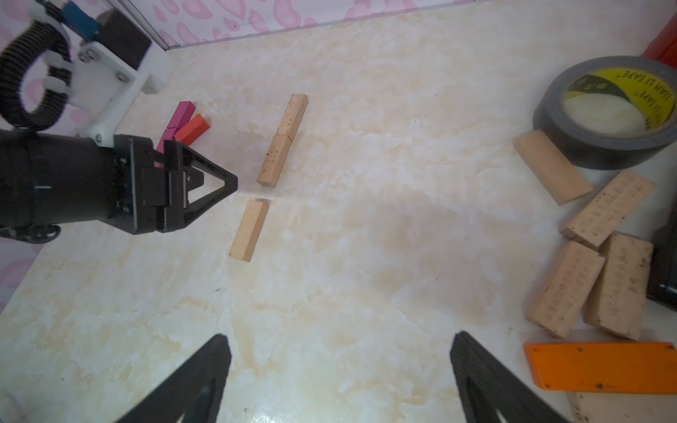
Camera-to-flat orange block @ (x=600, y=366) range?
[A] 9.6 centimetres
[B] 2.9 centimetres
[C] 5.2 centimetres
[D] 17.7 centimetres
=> [D]
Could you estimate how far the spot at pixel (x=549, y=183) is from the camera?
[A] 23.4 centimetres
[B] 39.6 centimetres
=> [A]
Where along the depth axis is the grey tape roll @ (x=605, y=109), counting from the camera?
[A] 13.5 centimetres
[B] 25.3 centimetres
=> [B]
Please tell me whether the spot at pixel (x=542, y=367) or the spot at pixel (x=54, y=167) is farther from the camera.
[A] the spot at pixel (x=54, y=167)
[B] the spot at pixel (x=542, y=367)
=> [B]
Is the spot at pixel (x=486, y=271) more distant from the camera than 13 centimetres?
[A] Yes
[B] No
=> [A]
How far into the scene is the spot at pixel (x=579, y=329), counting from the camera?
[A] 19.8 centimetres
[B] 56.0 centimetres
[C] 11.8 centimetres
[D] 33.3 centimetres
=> [A]
